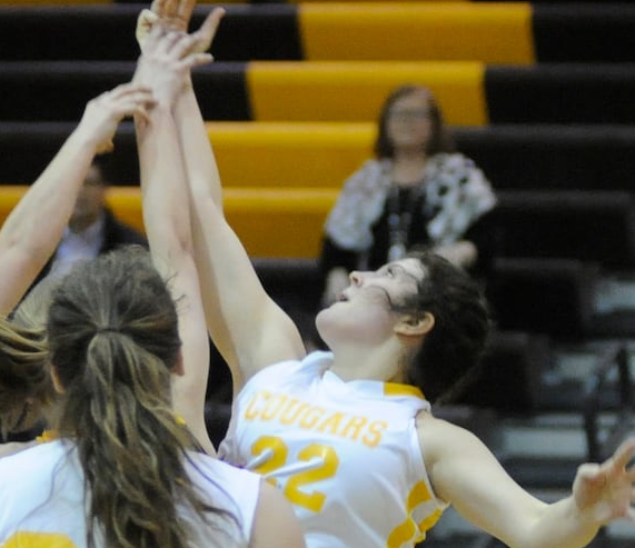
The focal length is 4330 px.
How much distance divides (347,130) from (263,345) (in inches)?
306

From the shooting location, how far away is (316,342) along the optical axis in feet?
42.4

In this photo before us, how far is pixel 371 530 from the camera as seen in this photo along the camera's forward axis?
23.5 ft

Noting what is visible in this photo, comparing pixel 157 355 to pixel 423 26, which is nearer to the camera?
pixel 157 355

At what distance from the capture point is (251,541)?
5.42 metres

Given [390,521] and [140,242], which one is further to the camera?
[140,242]

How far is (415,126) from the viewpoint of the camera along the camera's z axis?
13.3 meters

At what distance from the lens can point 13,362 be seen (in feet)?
20.7

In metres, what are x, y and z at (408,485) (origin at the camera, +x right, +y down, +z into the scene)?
(0.15, 0.35, 7.16)

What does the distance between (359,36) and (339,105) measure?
513 millimetres

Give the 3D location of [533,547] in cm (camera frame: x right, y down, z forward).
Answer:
(33, 41, 657)

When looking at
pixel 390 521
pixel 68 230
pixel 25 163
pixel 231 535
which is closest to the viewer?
pixel 231 535

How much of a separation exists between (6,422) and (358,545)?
84 centimetres

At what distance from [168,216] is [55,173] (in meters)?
0.22

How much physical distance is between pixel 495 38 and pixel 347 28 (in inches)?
24.2

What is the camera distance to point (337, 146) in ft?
50.9

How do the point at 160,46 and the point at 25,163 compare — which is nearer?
the point at 160,46

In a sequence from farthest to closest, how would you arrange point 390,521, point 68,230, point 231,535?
point 68,230, point 390,521, point 231,535

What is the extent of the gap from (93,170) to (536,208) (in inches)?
66.9

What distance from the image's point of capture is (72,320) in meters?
5.59

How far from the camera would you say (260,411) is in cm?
740

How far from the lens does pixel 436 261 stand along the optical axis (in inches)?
297

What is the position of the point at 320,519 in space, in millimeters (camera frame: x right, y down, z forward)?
(6, 406, 7146)
